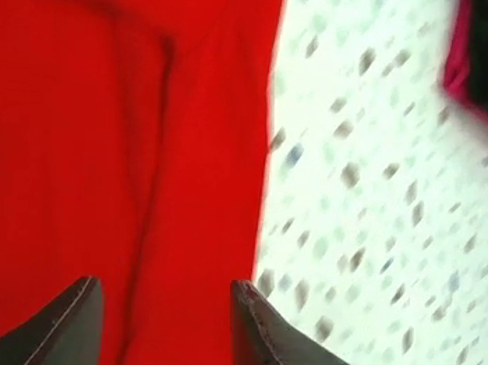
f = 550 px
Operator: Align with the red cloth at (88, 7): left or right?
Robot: Left
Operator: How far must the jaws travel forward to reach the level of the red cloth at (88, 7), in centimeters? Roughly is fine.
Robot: Around 19 centimeters
